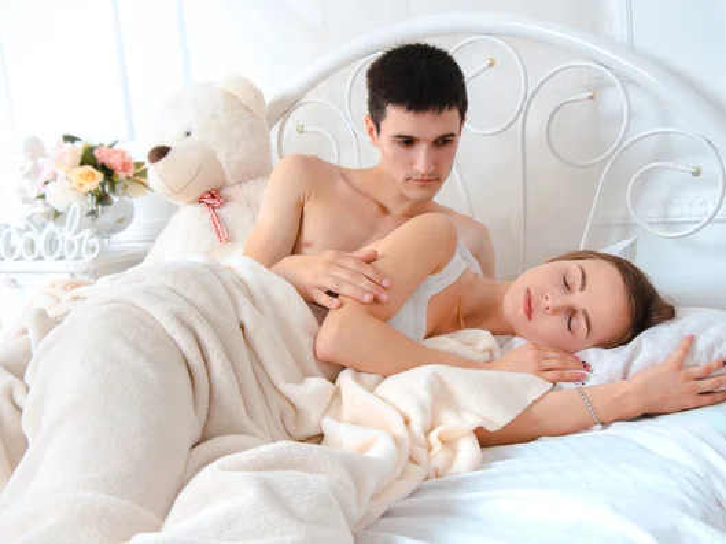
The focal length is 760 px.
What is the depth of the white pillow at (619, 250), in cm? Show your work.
Opposite edges: (600, 250), (636, 250)
Physical size ≈ 7.7 cm
Size in the image = 636 − 600 = 36 px
Depth = focal length × physical size ÷ size in the image = 760 × 7.7 ÷ 36 = 162.6 cm
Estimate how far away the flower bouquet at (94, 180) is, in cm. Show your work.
Opposite edges: (24, 189), (150, 188)
Physical size ≈ 34.5 cm
Size in the image = √((150 − 24)² + (189 − 188)²) = 126 px
Depth = focal length × physical size ÷ size in the image = 760 × 34.5 ÷ 126 = 208.1 cm
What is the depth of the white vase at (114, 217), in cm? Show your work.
Opposite edges: (93, 231), (133, 202)
Physical size ≈ 13.9 cm
Size in the image = √((133 − 93)² + (231 − 202)²) = 49 px
Depth = focal length × physical size ÷ size in the image = 760 × 13.9 ÷ 49 = 215.6 cm
